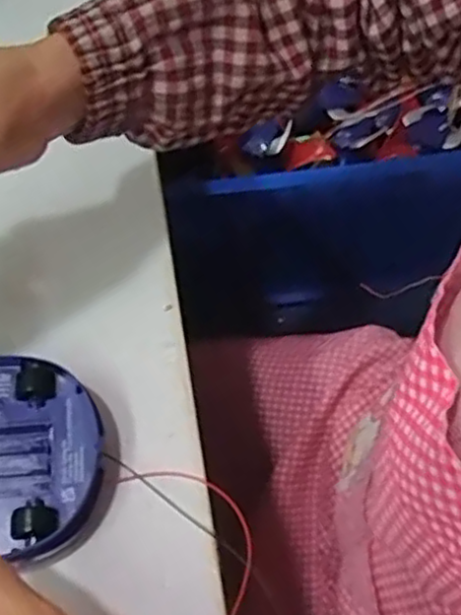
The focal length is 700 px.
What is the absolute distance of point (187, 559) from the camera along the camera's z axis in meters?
0.34

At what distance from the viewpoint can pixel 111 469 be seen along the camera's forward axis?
358 millimetres

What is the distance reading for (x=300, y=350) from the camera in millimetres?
598

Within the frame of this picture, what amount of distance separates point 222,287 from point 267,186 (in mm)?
134

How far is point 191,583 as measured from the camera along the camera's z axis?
1.095 ft

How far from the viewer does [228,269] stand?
0.72 m

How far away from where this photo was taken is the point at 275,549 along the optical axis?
1.740 feet

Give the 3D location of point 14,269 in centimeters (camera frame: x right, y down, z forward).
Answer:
(-13.3, -2.2, 42.7)

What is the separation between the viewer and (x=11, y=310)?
413mm

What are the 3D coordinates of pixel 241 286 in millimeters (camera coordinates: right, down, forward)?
(11, -21, 750)

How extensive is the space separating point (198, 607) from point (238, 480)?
226mm

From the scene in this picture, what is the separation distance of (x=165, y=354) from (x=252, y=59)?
0.16m

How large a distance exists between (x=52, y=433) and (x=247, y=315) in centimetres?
46.6

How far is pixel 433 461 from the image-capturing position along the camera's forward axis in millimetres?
232

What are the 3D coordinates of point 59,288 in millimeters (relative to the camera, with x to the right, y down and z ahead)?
(-105, -11, 427)

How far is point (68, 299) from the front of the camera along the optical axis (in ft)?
1.39
